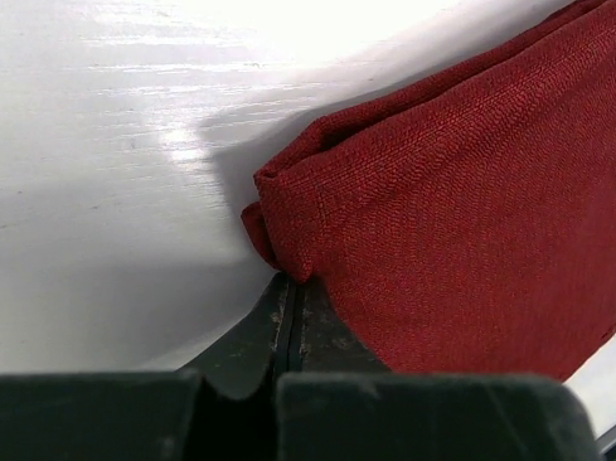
the surface at [556, 306] depth (from camera): 26 centimeters
dist the surface at [556, 306] to the surface at [484, 299]: 7 centimeters
3D distance between the surface at [570, 150] and the surface at [514, 137]: 4 centimeters
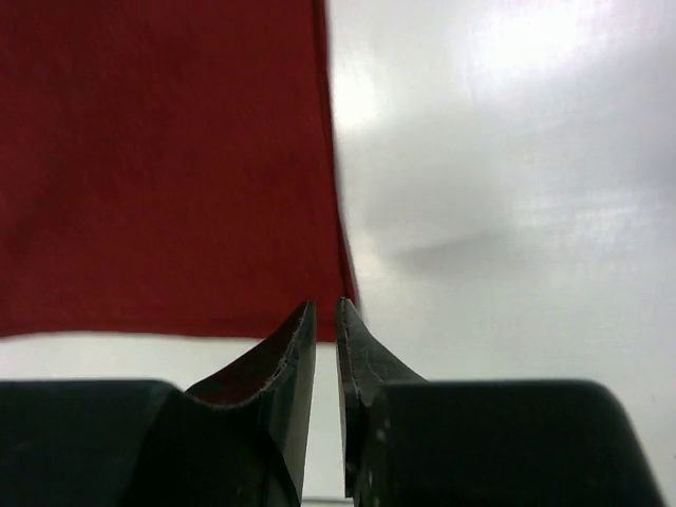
the surface at [255, 180] depth (from camera): 20 centimeters
dist the surface at [642, 80] to the surface at [500, 20]: 6 centimeters
3D distance between the surface at [14, 377] and the surface at [255, 180]: 25 centimeters
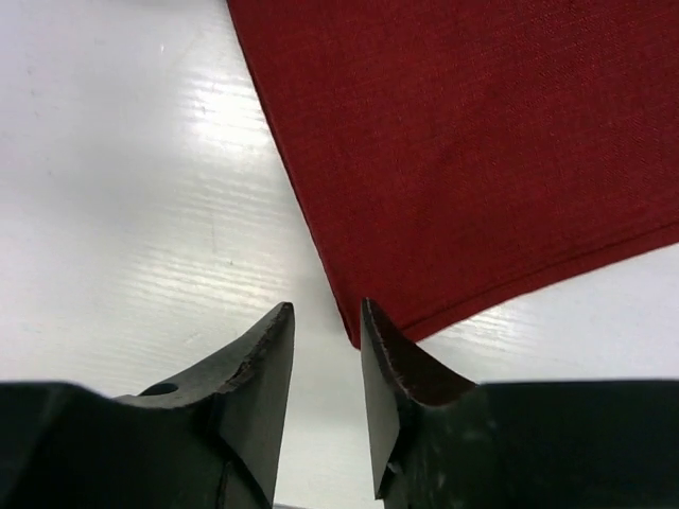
the surface at [151, 97] depth (from camera): 19 centimeters
dist the surface at [237, 315] to the surface at [614, 294]: 18 centimeters
3D distance between the surface at [468, 146] and the surface at [179, 256]: 14 centimeters
